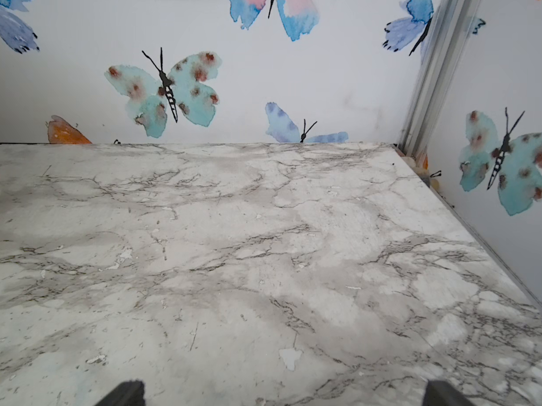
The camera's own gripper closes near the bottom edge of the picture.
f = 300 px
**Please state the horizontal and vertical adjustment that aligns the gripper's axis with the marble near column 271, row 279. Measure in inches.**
The alignment correction needed for the marble near column 271, row 279 in the gripper's frame is 0.2 inches to the left and 2.2 inches down.

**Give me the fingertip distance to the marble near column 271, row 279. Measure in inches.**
The gap between the jaw tips and the marble near column 271, row 279 is about 6.1 inches.

